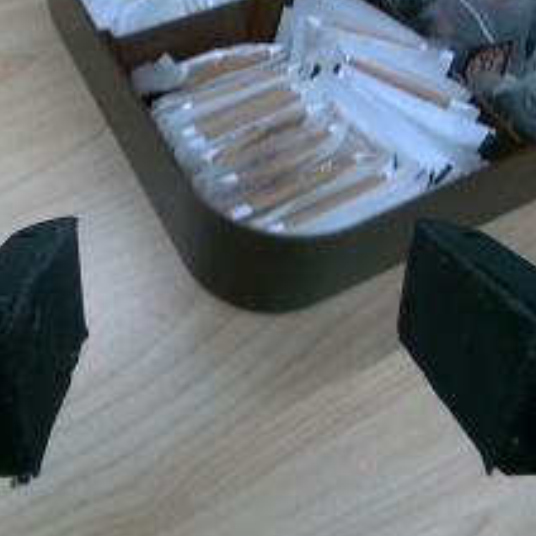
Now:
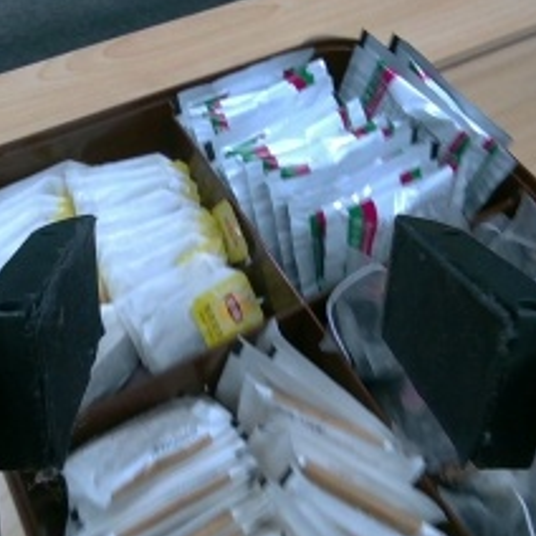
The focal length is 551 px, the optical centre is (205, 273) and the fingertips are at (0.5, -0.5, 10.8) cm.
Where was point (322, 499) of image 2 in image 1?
[365, 79]
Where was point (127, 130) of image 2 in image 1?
out of view
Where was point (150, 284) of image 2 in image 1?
out of view
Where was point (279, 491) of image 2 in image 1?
[330, 75]
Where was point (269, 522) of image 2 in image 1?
[321, 93]
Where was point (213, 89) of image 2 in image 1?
out of view
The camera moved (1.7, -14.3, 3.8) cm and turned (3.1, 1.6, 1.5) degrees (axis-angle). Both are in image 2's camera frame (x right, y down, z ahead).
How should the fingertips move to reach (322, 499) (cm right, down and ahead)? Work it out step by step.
Same point in image 1: (365, 79)
Lens distortion: small
With the camera's turn undone = (365, 79) rotated by (-3.1, -1.6, -1.5) degrees = (341, 109)
Parallax in y = 109 - 499 = -390 px
Pixels from centre = 109 - 273 = -164 px
Depth = (focal length · move down - pixels from centre · move ahead) / parallax = (551 · (-14.3) - (-164) · 3.8) / (-390) = (-7879.3 - (-623.2)) / (-390) = -7256.1 / (-390) = 18.6 cm
Right of the camera = (x - centre x) · depth / focal length = (322 - 205) · 18.6 / 551 = 3.9 cm
Down from the camera = (y - centre y) · depth / focal length = (499 - 273) · 18.6 / 551 = 7.6 cm
Offset = (right, down, depth) - fingertips = (3.9, 7.6, 18.6) - (0.5, -0.5, 10.8) = (3.4, 8.1, 7.8) cm
Between the fingers? no
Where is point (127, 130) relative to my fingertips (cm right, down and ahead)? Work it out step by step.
Same point in image 1: out of view, so can't triangulate
Estimated depth ≈ 27.4 cm
Right of the camera = (x - centre x) · depth / focal length = (127 - 205) · 27.4 / 551 = -3.9 cm
Down from the camera = (y - centre y) · depth / focal length = (130 - 273) · 27.4 / 551 = -7.1 cm
Offset = (right, down, depth) - fingertips = (-3.9, -7.1, 27.4) - (0.5, -0.5, 10.8) = (-4.4, -6.6, 16.6) cm
Between the fingers? no
